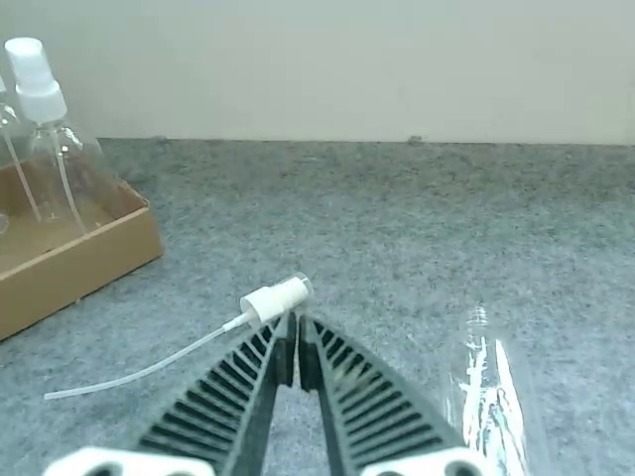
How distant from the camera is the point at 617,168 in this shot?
15.10 inches

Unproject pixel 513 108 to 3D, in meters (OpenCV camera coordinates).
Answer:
(0.169, -0.119, 0.411)

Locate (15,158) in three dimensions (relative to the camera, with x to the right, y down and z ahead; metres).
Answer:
(-0.224, -0.058, 0.320)

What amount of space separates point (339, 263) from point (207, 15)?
0.259m

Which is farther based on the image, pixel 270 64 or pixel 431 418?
pixel 270 64

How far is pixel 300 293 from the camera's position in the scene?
0.882 ft

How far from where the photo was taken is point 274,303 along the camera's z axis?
256 mm

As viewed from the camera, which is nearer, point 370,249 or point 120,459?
point 120,459

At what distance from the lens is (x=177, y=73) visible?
0.433m

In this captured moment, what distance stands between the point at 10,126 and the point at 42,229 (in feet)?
0.266

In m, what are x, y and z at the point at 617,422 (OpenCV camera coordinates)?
(0.135, 0.086, 0.208)

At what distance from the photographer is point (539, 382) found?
227mm

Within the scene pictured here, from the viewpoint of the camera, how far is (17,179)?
0.358 metres

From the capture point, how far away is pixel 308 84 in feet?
1.386

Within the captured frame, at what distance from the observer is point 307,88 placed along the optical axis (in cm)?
42.5

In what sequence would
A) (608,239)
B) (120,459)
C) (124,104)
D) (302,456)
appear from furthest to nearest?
(124,104) > (608,239) > (302,456) > (120,459)

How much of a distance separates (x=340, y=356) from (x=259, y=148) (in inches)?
14.43

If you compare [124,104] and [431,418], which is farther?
[124,104]

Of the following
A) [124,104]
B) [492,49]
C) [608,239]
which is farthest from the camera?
[124,104]

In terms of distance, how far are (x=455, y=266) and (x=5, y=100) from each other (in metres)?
0.330

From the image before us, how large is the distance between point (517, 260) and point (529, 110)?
7.16 inches

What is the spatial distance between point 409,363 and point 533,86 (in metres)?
0.291

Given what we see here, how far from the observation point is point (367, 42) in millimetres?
393
